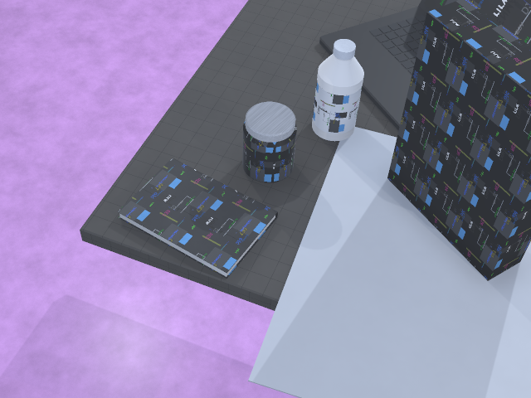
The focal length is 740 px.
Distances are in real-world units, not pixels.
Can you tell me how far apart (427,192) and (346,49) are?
22.4 centimetres

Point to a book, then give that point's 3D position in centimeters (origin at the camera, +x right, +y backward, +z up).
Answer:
(198, 216), at (-8.9, -99.0, -2.4)

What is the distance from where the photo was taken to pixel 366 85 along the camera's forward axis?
1.18m

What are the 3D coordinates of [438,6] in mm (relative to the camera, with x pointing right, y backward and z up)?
(300, -1287, 335)

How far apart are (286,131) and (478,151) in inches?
9.94

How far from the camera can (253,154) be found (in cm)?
101.1

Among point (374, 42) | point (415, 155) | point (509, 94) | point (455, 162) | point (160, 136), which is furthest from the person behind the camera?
point (374, 42)

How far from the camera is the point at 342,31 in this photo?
49.78 inches

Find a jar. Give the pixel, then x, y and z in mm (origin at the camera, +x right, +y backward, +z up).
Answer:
(269, 142), at (5, -987, 76)

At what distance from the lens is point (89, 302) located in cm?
171.1

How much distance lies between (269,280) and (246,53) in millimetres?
458

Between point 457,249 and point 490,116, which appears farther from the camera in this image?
point 457,249

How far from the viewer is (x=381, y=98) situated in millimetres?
1157

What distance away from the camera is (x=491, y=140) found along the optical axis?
0.84m

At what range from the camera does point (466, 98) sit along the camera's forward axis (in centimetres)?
84.7

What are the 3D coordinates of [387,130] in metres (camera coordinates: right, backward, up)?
(0.185, -1.131, 0.104)

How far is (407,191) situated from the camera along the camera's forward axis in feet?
3.38

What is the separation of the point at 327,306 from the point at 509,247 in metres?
0.23

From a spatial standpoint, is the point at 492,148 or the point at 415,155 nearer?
the point at 492,148
